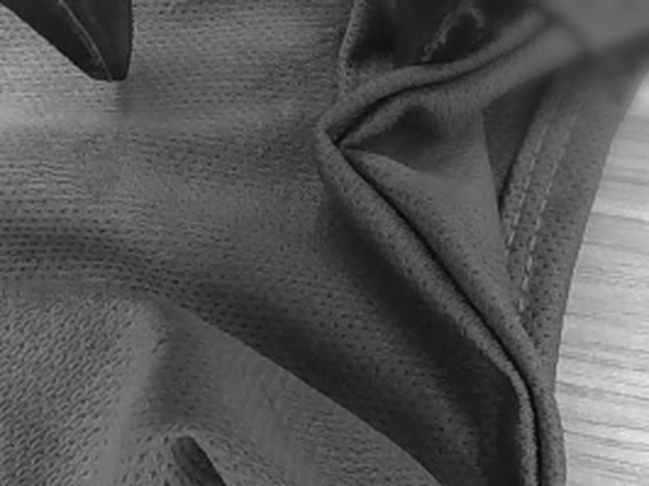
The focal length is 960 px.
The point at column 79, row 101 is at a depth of one hundred forty-seven millimetres.
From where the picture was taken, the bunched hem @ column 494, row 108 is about one hundred forty millimetres away.
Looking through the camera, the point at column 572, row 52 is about one hundred thirty-eight millimetres away.
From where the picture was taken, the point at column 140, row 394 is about one hundred fifteen millimetres away.
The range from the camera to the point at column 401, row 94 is one hundred thirty-five millimetres.
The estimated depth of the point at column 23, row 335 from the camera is one hundred twenty-one millimetres.
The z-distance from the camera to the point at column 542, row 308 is one hundred thirty millimetres.
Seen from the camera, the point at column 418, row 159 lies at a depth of one hundred thirty-four millimetres.
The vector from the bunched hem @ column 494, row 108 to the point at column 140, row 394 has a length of sixty-five millimetres.
